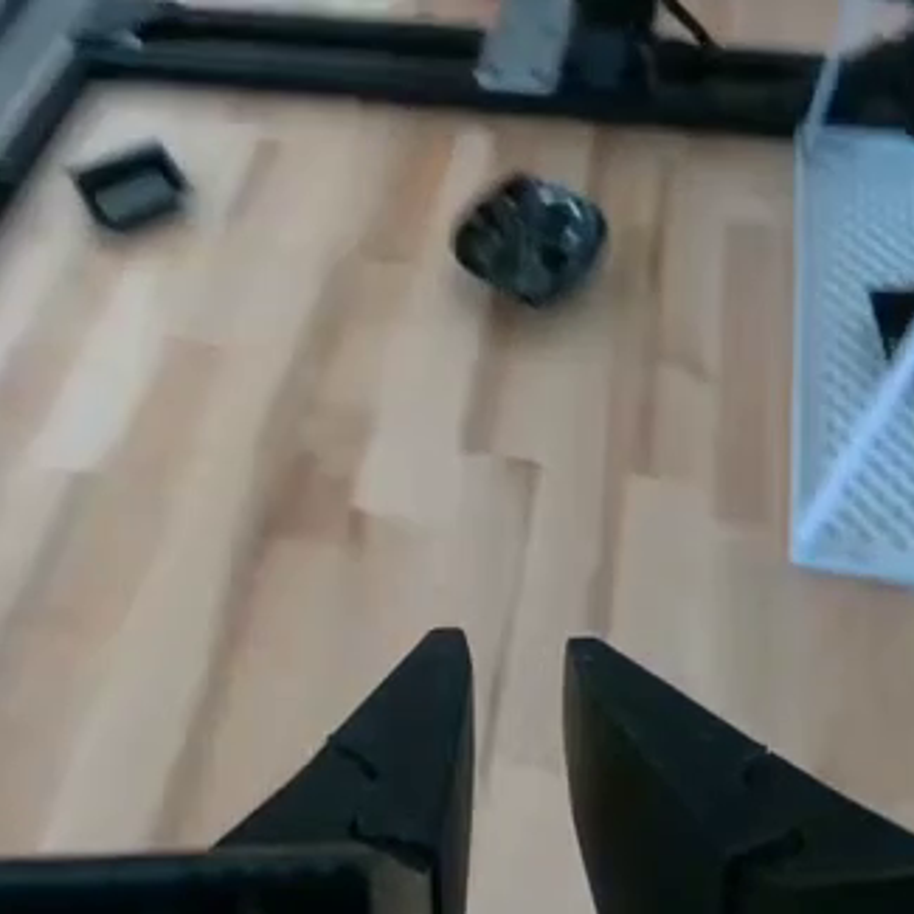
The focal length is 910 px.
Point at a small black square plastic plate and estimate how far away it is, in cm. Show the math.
Location: (130, 184)
Edges: (89, 205), (178, 171)
Apparent size = sqrt((178 - 89)^2 + (205 - 171)^2) = 95 px
True size: about 5.9 cm
Depth = focal length * true size / apparent size = 910 * 5.9 / 95 = 56.5 cm
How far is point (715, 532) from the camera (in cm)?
44.0
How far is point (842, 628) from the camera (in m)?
0.410
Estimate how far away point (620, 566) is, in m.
0.432
